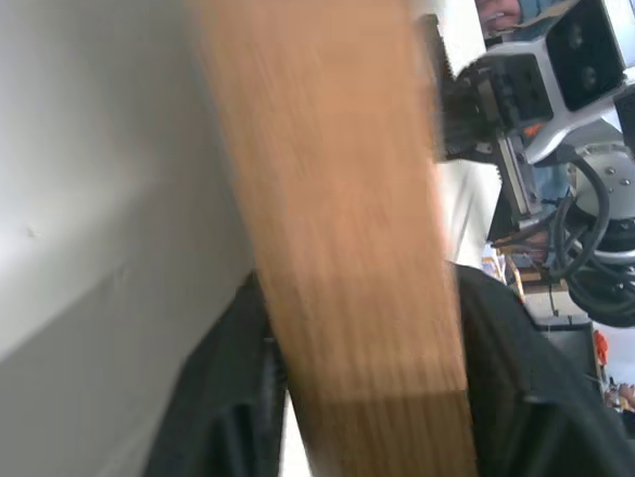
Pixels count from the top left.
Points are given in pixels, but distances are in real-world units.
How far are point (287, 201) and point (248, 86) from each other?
18 millimeters
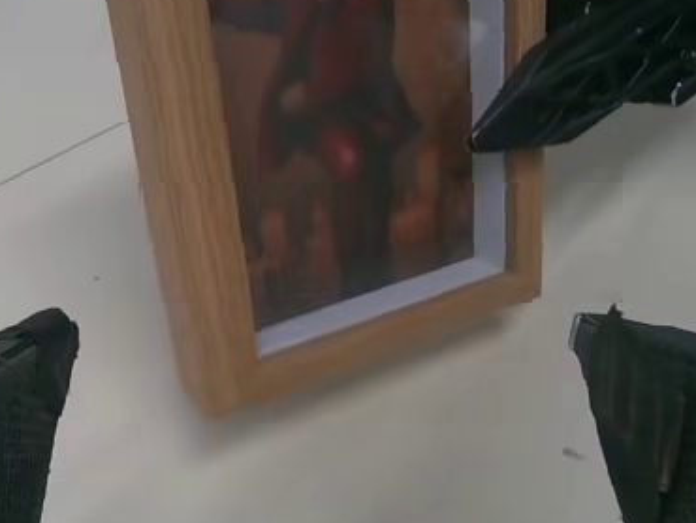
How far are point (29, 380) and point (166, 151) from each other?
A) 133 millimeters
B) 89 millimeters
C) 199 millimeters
B
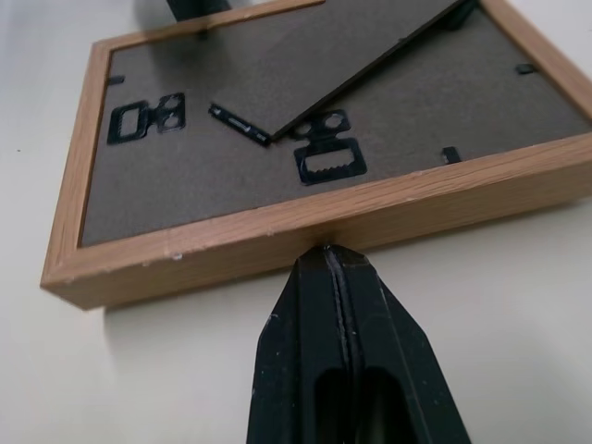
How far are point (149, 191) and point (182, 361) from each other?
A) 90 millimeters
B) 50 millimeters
B
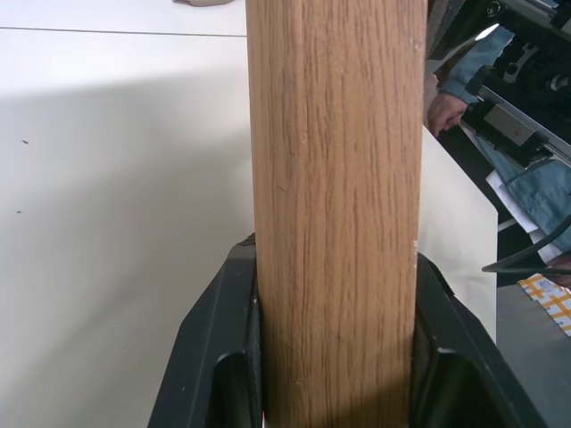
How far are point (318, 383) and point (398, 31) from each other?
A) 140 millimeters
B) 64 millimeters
B
